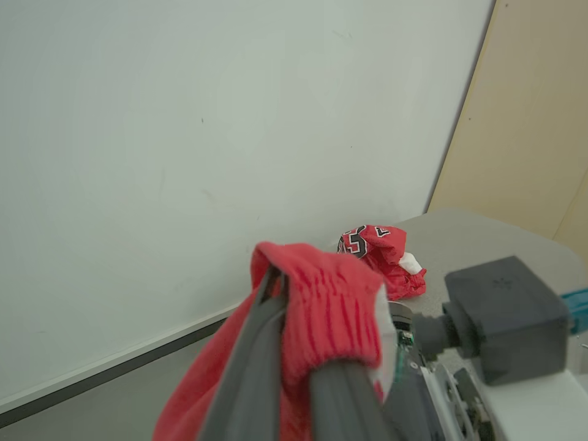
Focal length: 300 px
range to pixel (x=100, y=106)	49.2 centimeters.
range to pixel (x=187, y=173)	64.4 centimeters.
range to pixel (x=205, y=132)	64.2 centimeters.
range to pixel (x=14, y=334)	49.9 centimeters.
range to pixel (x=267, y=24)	66.0 centimeters.
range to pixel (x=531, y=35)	110.8 centimeters.
